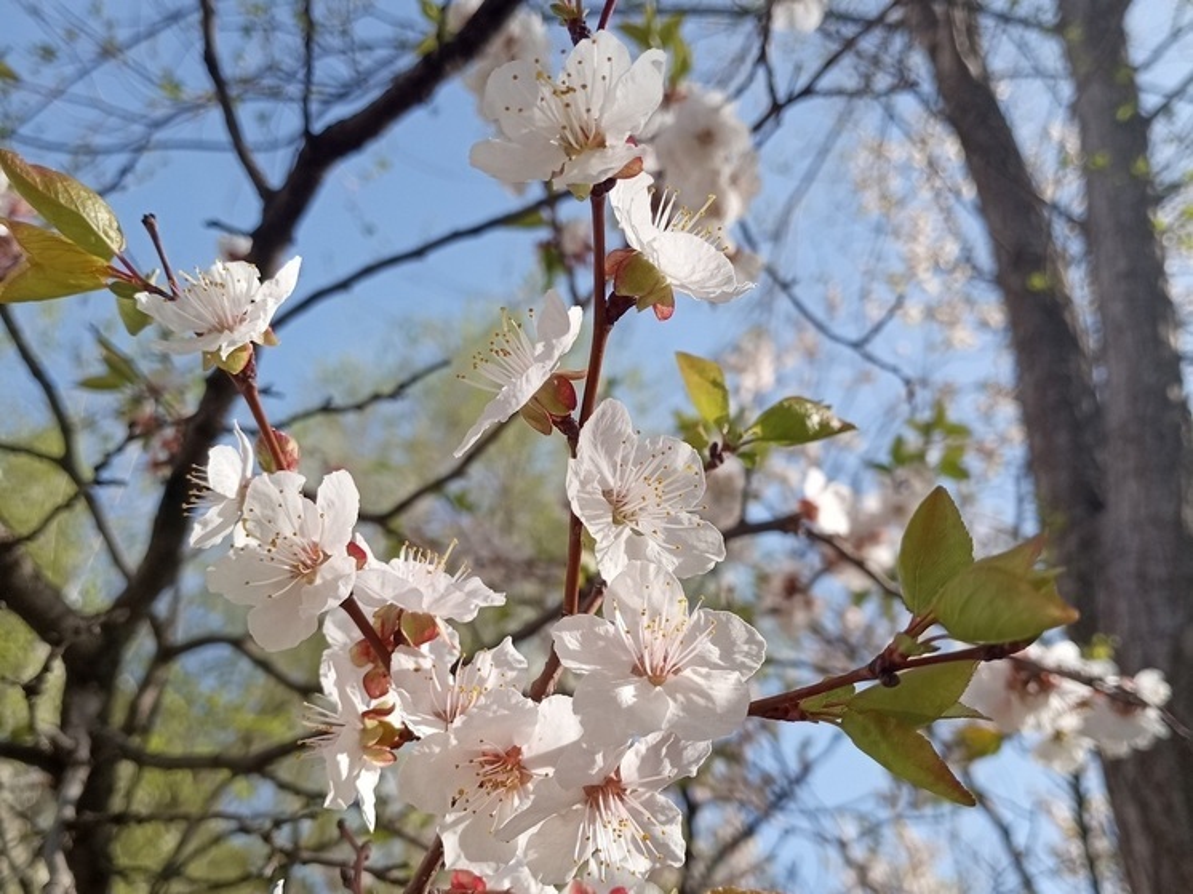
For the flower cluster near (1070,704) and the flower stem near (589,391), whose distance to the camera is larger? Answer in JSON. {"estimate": "flower cluster"}
